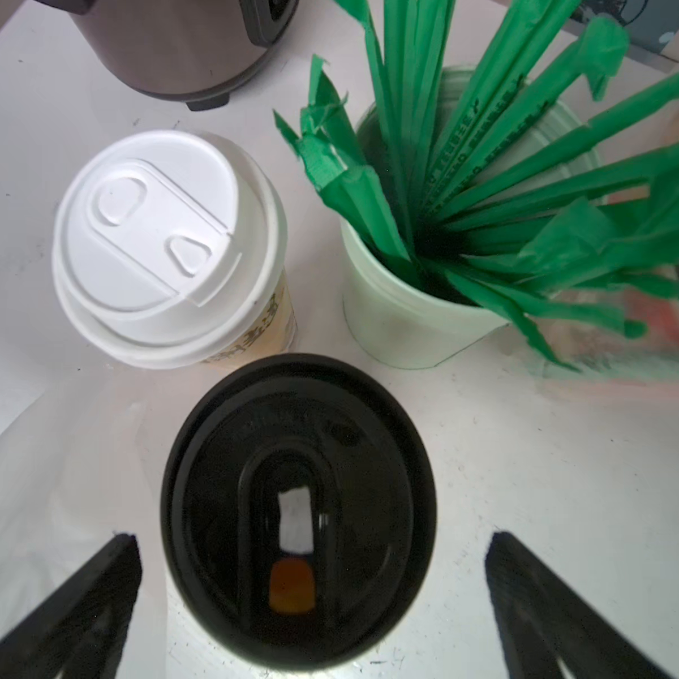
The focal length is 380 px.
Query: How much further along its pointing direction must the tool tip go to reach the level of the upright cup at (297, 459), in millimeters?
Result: 24 mm more.
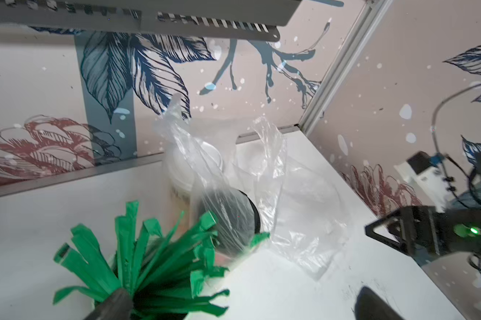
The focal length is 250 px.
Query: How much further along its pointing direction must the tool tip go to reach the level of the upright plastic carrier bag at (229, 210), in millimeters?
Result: 144 mm more.
